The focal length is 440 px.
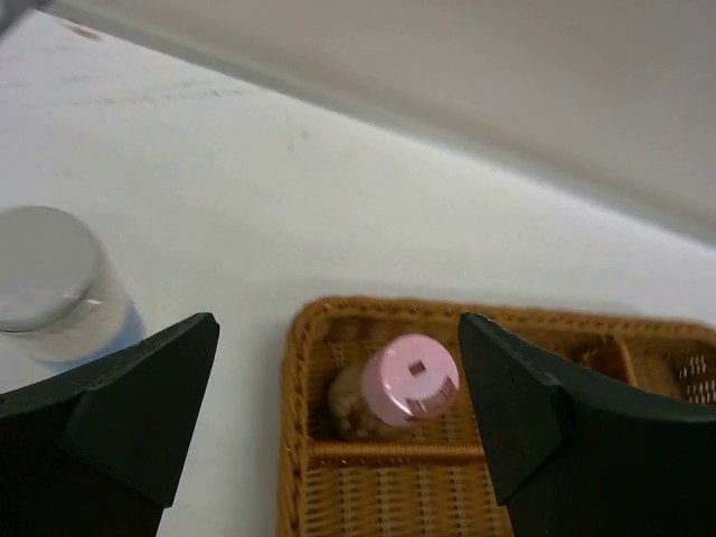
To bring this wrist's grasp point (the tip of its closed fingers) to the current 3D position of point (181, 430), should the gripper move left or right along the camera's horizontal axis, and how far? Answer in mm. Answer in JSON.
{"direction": "left", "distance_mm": 42}

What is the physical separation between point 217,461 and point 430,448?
148mm

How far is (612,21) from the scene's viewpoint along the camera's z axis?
14.25 inches

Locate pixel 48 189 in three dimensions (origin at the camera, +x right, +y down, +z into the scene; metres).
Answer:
(-0.252, -0.071, 0.361)

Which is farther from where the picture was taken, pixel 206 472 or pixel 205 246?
pixel 205 246

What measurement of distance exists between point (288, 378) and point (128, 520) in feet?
0.613

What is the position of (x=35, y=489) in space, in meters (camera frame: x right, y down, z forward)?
(-0.049, 0.034, 0.068)

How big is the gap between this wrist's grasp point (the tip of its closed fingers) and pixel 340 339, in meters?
0.199

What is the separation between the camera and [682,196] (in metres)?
0.508

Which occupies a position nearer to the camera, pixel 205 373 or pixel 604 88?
pixel 205 373

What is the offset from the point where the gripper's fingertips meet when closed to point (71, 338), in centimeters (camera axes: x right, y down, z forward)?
(-12.8, 1.4, 5.6)

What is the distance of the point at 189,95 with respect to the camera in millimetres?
440

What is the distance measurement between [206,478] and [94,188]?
25.6 centimetres

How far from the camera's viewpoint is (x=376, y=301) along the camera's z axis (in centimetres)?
31.7

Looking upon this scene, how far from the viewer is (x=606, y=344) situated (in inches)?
14.33

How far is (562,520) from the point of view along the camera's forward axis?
7.8 cm

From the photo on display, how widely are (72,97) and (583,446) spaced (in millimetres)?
491

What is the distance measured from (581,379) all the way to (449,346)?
11.49 inches

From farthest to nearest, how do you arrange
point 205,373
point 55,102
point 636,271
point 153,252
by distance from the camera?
1. point 636,271
2. point 55,102
3. point 153,252
4. point 205,373

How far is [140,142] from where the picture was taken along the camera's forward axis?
0.402m

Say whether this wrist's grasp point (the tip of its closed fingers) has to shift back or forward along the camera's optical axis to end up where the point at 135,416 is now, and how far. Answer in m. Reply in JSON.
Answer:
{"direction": "back", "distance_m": 0.053}

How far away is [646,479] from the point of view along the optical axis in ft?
0.182

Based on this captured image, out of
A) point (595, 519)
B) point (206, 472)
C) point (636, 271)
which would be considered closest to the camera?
point (595, 519)

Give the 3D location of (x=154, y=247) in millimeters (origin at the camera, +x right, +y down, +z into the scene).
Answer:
(-162, -22, 361)

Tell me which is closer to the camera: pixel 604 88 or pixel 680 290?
pixel 604 88

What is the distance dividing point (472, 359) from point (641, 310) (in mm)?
425

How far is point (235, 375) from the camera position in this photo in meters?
0.332
